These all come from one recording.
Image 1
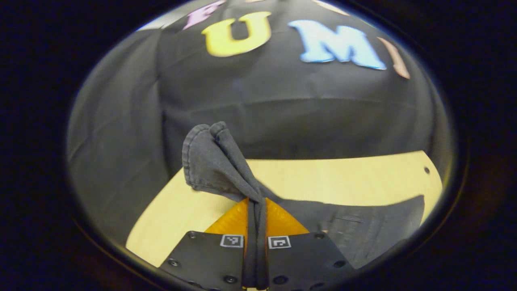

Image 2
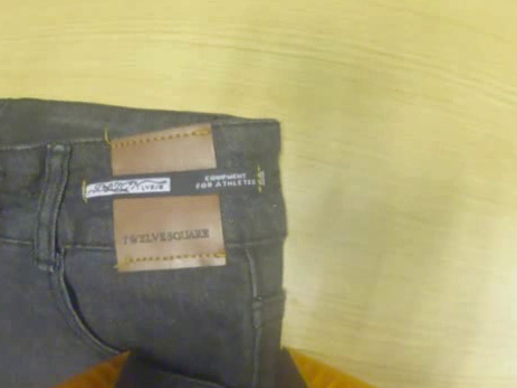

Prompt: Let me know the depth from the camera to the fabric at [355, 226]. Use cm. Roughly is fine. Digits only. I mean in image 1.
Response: 15

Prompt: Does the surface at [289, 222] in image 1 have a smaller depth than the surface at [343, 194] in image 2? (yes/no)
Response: Yes

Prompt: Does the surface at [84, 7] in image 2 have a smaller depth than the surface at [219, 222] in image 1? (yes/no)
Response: No

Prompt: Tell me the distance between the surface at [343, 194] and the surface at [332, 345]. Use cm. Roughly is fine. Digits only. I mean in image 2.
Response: 8

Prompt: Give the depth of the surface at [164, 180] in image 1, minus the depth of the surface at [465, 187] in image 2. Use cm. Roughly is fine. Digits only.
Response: 64

